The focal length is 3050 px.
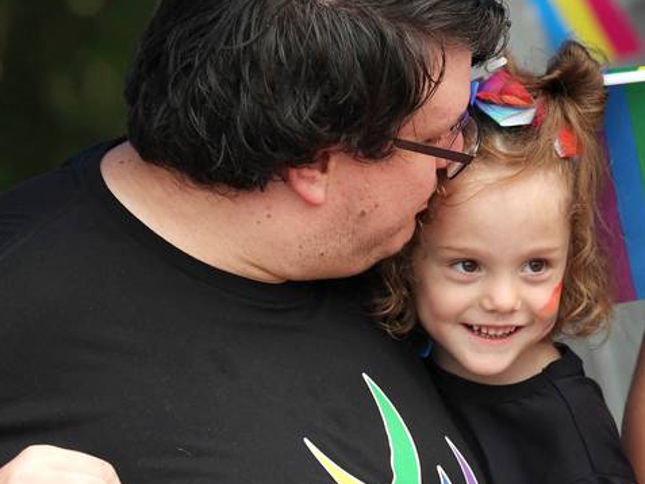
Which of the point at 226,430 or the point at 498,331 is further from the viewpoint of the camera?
the point at 498,331

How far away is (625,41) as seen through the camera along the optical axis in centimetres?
877

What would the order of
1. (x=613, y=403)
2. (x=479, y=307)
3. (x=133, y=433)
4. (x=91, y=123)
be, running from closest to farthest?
(x=133, y=433)
(x=479, y=307)
(x=613, y=403)
(x=91, y=123)

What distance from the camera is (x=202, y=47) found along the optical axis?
4.39m

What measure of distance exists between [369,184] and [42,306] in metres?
0.61

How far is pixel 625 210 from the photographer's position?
5054 millimetres

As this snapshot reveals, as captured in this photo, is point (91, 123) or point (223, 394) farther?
point (91, 123)

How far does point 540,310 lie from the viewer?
16.3 ft

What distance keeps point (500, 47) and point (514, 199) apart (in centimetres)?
27

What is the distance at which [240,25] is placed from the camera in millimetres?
4343

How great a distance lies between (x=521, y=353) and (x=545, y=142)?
1.41 feet

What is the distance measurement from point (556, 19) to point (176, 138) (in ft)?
13.4

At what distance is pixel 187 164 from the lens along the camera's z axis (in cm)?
442

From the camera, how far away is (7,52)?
1439 cm

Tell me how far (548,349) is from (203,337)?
1.06 meters

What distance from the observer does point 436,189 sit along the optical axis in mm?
4817

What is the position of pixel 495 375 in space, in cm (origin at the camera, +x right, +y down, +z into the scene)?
(29, 22, 509)

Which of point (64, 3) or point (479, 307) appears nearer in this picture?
point (479, 307)

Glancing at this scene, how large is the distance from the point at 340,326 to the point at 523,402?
1.70 feet

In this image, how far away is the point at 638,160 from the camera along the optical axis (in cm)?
502

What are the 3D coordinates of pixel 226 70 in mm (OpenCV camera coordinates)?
(-137, -244, 4354)

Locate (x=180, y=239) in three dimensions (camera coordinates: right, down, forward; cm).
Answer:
(-21, 0, 445)

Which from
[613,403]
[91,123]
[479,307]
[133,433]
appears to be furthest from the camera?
[91,123]
